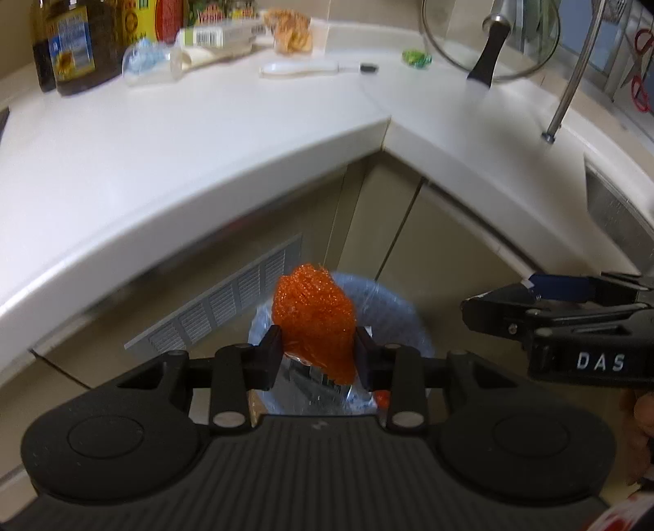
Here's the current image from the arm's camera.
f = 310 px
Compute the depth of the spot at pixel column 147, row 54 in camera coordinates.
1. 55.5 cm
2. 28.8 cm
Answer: 2. 28.8 cm
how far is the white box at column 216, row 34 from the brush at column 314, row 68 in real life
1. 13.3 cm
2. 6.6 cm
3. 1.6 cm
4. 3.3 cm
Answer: 1. 13.3 cm
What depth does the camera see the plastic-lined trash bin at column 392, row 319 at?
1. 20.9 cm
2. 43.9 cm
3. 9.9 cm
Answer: 2. 43.9 cm
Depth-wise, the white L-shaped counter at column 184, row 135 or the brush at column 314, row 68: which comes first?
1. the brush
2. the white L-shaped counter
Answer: 2. the white L-shaped counter
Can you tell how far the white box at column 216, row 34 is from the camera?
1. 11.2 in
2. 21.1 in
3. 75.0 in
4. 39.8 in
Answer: 1. 11.2 in
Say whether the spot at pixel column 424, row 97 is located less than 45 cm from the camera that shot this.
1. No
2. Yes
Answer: 2. Yes
